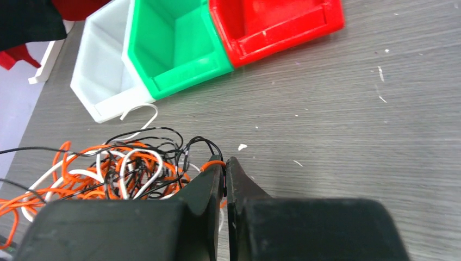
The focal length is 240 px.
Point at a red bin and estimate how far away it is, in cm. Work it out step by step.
Pixel: (255, 32)
Endpoints: (219, 33), (328, 33)
Span in pixels = 328 - 219 = 109 px
Physical span ≈ 11.1 cm
Depth = focal length · physical span / span in pixels = 240 · 11.1 / 109 = 24.4 cm
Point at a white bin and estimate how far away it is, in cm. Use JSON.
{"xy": [109, 89], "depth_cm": 39.1}
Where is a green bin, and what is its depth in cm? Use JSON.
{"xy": [176, 51], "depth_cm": 37.1}
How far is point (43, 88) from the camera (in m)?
0.592
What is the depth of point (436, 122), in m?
0.186
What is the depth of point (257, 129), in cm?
26.2
